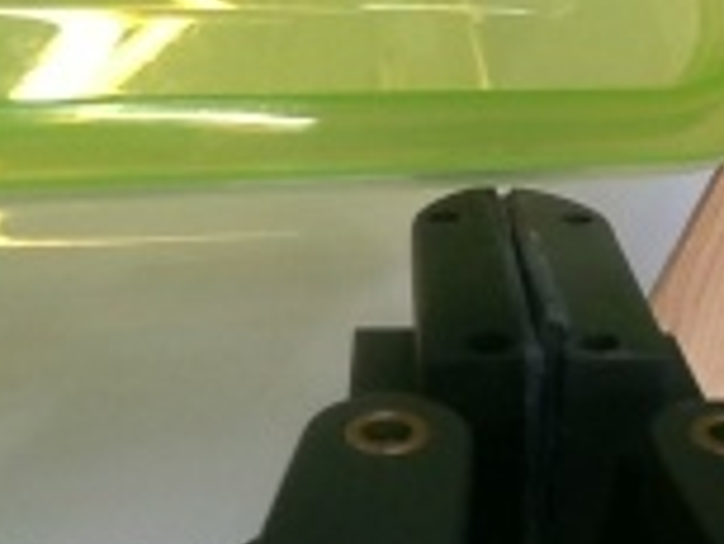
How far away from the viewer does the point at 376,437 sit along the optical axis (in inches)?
3.02

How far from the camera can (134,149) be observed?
0.407 feet

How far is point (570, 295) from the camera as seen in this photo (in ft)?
0.295

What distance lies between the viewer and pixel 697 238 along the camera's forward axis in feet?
0.559

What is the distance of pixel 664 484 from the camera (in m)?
0.071

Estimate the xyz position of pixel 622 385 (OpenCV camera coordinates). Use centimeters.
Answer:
(2.1, 0.9, 8.0)

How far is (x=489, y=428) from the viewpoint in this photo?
8.2 cm

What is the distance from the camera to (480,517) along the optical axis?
0.084 meters

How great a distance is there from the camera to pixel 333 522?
0.065 metres

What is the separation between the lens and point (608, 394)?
0.080m
